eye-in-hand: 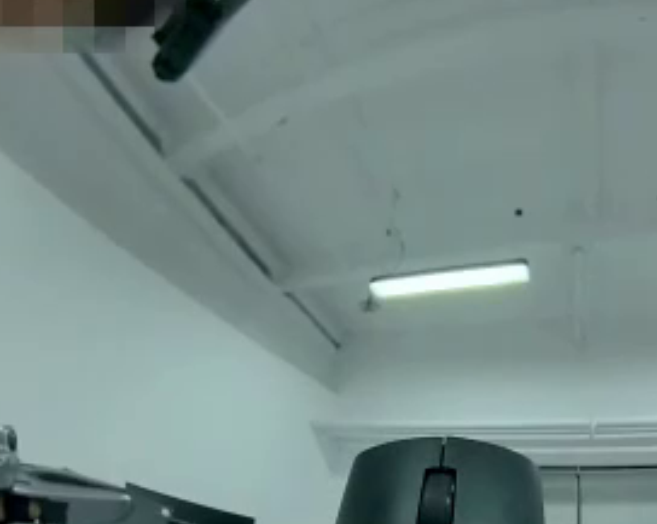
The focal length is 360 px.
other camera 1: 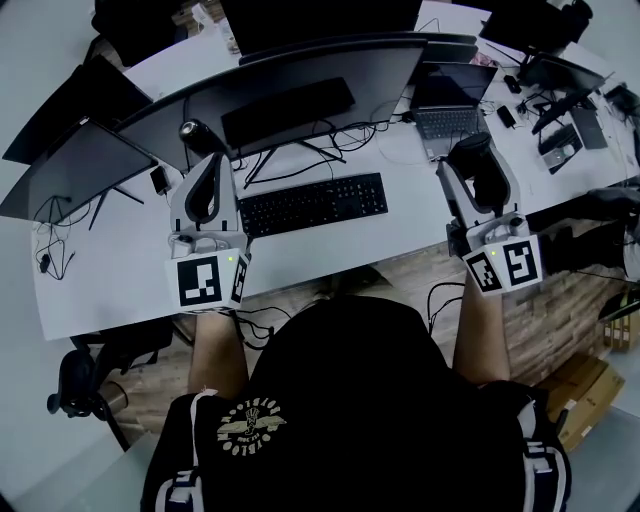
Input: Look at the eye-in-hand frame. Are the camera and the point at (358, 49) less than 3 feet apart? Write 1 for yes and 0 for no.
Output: 0
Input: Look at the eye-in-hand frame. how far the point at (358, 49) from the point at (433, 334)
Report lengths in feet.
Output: 9.6 feet.
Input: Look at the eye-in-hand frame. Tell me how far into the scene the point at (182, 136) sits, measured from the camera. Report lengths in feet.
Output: 10.0 feet.
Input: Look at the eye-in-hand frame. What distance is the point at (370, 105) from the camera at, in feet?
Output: 8.1 feet.
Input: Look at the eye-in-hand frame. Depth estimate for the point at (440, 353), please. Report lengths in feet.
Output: 12.3 feet.
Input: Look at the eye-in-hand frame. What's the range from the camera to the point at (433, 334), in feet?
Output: 13.0 feet.
